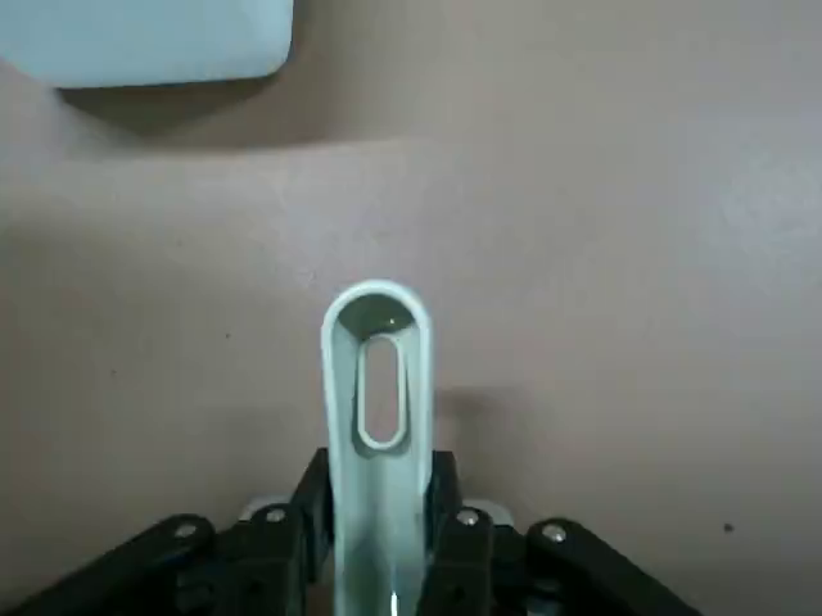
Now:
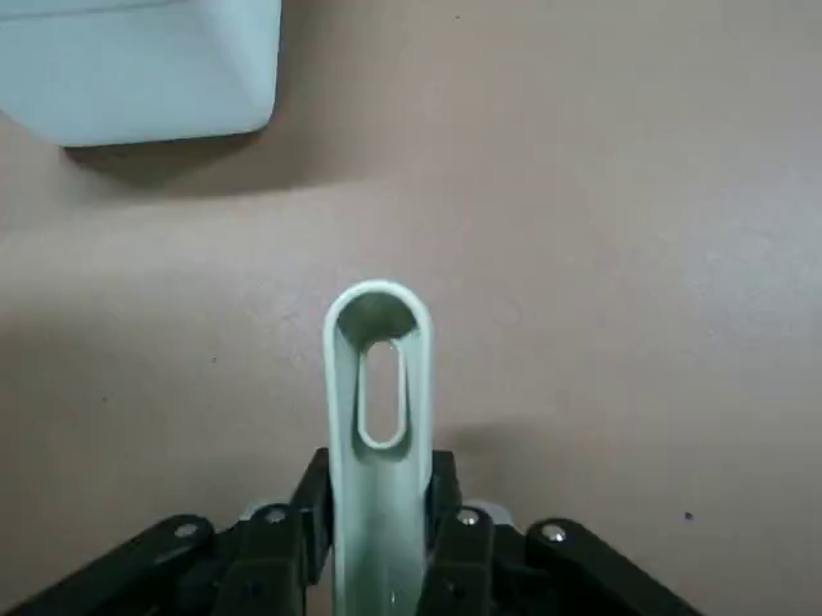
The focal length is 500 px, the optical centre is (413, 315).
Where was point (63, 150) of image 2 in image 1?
[59, 92]
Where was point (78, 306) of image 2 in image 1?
[81, 266]
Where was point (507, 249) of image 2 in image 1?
[541, 225]
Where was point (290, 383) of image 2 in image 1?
[302, 360]
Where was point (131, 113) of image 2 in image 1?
[129, 53]
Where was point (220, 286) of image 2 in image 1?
[229, 252]
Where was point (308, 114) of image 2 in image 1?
[327, 58]
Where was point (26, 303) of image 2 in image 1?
[27, 260]
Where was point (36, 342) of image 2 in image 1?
[39, 302]
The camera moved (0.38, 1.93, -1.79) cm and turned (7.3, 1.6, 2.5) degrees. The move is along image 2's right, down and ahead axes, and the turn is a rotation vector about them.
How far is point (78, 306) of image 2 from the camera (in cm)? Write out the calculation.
Same point in image 1: (81, 266)
Lens distortion: small
Corrected for the turn = (81, 266) rotated by (-7.3, -1.6, -2.5) degrees = (61, 345)
Parallax in y = 345 − 306 = 39 px
Pixels from centre = 345 − 315 = 30 px
Depth = (focal length × move down − pixels from centre × move ahead) / parallax = (500 × 1.93 − 30 × (-1.79)) / 39 = (965 − (-53.7)) / 39 = 1018.7 / 39 = 26.1 cm
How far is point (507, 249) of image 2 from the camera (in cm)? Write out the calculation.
Same point in image 1: (541, 225)
Lens distortion: small
Corrected for the turn = (541, 225) rotated by (-7.3, -1.6, -2.5) degrees = (522, 285)
Parallax in y = 285 − 249 = 36 px
Pixels from centre = 285 − 315 = -30 px
Depth = (focal length × move down − pixels from centre × move ahead) / parallax = (500 × 1.93 − (-30) × (-1.79)) / 36 = (965 − 53.7) / 36 = 911.3 / 36 = 25.3 cm
